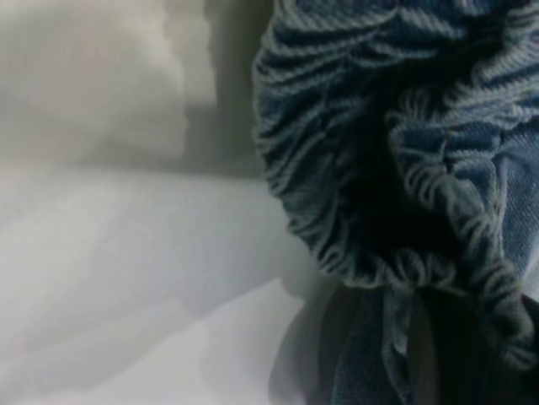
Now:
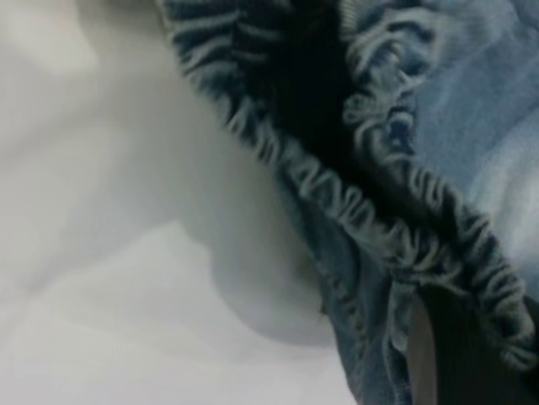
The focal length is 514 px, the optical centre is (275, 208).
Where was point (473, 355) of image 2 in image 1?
on the gripper
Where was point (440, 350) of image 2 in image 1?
on the gripper
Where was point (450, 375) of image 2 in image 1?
on the gripper
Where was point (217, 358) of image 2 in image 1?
out of view
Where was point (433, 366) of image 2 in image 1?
on the gripper
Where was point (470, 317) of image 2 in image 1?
on the gripper
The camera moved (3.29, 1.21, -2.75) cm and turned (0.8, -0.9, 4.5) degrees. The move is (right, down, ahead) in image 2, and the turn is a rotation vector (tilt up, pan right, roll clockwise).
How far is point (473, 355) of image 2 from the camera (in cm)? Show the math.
Match in image 1: it moves with the camera, so can't triangulate
Estimated depth ≈ 9.6 cm
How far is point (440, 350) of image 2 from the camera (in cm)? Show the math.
Match in image 1: it moves with the camera, so can't triangulate
Estimated depth ≈ 9.7 cm
